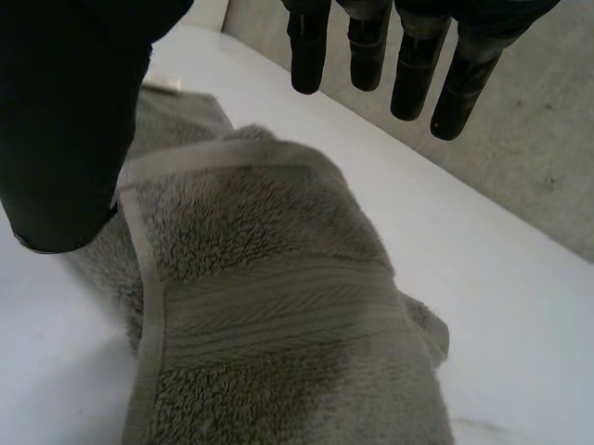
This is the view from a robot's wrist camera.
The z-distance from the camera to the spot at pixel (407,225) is 40.3 cm.
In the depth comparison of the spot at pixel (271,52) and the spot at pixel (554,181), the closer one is the spot at pixel (554,181).
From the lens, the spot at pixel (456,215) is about 49.3 cm away.
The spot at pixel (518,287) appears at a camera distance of 39.1 cm.
